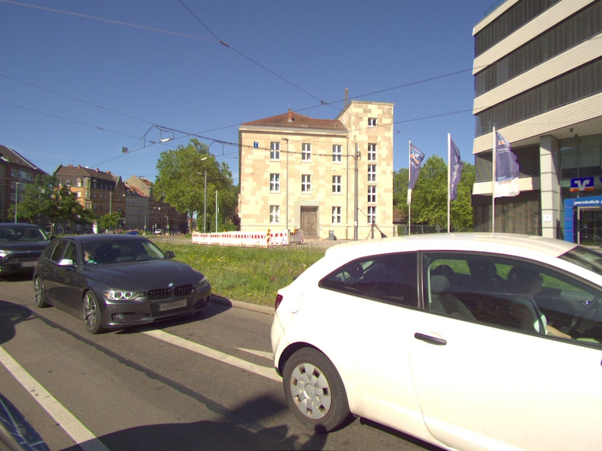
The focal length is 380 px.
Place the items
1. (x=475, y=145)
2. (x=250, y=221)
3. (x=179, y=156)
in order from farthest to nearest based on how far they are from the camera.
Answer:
(x=179, y=156), (x=250, y=221), (x=475, y=145)

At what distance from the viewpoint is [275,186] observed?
4259 cm

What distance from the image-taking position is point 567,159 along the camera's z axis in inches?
1147

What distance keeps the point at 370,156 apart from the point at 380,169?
1831mm

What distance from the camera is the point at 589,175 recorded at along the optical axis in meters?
27.9

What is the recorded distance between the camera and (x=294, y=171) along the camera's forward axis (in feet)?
140

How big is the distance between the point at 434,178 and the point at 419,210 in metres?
7.56

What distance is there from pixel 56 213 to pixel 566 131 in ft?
262

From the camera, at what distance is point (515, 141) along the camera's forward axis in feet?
98.3

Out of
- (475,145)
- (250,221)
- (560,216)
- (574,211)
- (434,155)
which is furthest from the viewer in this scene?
(434,155)

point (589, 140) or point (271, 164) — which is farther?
point (271, 164)

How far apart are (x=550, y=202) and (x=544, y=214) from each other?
1.03 meters

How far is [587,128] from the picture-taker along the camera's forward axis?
2613 cm

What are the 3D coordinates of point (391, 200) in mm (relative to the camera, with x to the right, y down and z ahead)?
(10404, -2778, 42831)

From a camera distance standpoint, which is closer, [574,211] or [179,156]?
[574,211]

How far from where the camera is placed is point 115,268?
19.3 ft

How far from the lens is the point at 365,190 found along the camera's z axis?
139 feet

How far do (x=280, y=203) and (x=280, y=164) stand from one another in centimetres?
437

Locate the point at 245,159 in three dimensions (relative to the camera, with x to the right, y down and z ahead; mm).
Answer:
(-6154, -7062, 41673)

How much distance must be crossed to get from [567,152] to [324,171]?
75.2 feet

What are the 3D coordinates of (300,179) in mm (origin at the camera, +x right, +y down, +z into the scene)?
(-11, -5126, 42727)

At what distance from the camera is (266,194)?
42004 mm

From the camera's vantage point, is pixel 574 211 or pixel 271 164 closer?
pixel 574 211
